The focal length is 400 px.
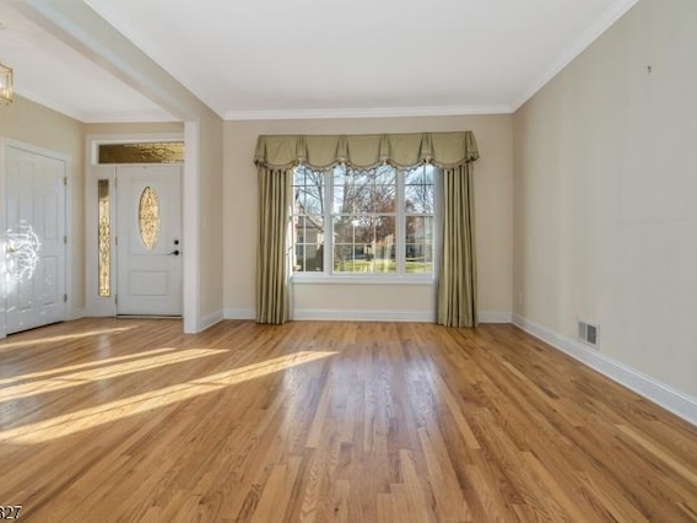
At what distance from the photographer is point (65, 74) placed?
4086 mm

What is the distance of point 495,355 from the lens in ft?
12.0

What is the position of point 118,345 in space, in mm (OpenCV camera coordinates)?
(-2306, 842, 3981)

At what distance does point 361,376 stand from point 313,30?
111 inches

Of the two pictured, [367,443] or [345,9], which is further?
[345,9]

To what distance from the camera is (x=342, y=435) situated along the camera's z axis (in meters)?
2.12

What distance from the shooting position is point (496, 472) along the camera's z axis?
1768 millimetres

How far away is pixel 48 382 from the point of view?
292 cm

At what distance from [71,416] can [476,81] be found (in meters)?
4.60

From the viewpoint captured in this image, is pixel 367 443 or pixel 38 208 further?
pixel 38 208

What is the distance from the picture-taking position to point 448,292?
16.3 ft

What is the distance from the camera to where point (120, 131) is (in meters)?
5.38

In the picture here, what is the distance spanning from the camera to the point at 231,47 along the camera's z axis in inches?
140

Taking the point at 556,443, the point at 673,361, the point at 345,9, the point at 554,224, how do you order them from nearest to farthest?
the point at 556,443, the point at 673,361, the point at 345,9, the point at 554,224

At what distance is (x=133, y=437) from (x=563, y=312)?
142 inches

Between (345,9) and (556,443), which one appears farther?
(345,9)

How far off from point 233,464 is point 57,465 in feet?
2.64

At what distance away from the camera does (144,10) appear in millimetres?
2986

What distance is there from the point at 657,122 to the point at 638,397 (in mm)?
1798

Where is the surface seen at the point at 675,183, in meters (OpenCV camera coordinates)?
(1.96, -0.47, 2.38)

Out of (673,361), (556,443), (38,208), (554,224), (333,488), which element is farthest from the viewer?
(38,208)

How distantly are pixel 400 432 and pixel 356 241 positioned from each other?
137 inches

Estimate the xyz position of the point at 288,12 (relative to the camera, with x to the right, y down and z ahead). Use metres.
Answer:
(-0.45, -1.90, 3.03)
